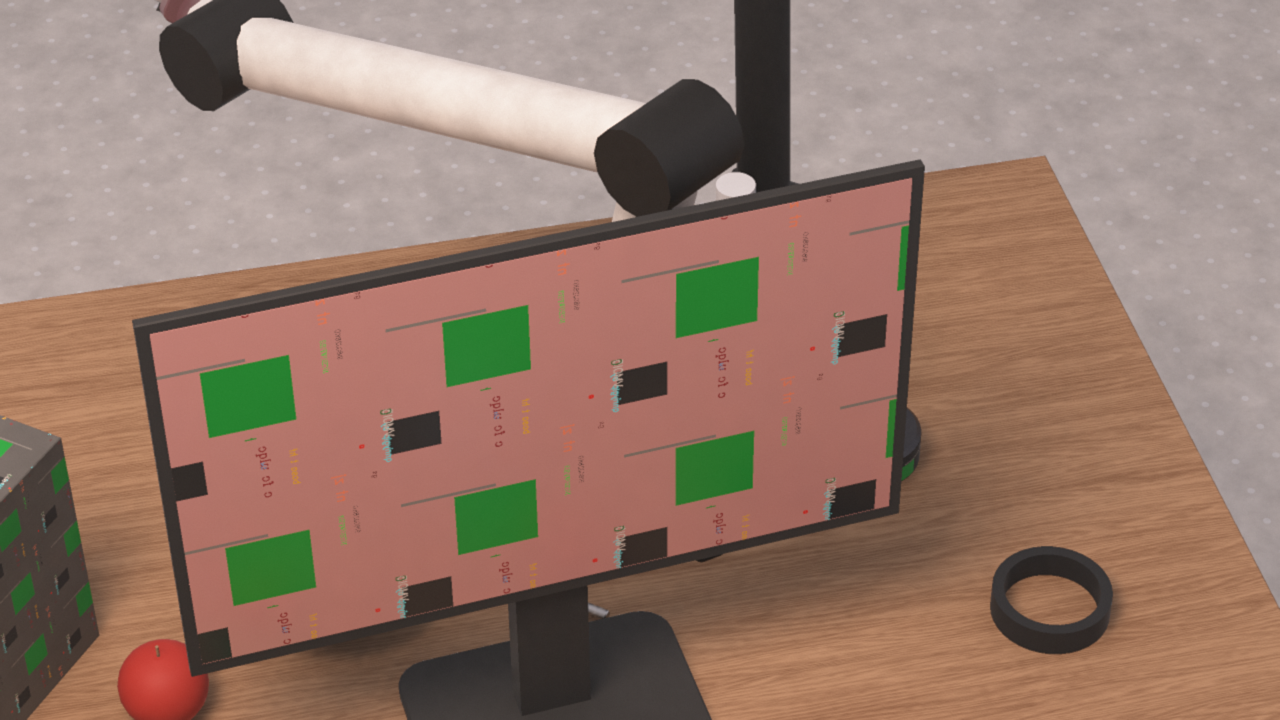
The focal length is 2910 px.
Q1. Tell me the distance between the camera and the spot at [896, 174].
A1. Approximately 6.4 ft.

Q2. The spot at [1232, 470] or the spot at [845, 255]: which one is nearer the camera?
A2. The spot at [845, 255].

Q3. From the camera, how far is the spot at [1103, 600]?
A3. Approximately 7.5 ft.

Q4. Next, the distance between the spot at [1103, 600] and the spot at [643, 637].
A4. Approximately 1.2 ft.

Q5. How far from the camera would you say the spot at [70, 115] is?
A5. Approximately 13.6 ft.

Q6. I want to know how far the spot at [774, 527] is from the camera.
A6. Approximately 7.0 ft.

Q7. In this image, is the spot at [643, 637] over 20 ft away from the camera? Reply YES or NO.
A7. NO.

Q8. Distance between the spot at [896, 174] and the spot at [1232, 470] please
A8. Approximately 5.8 ft.

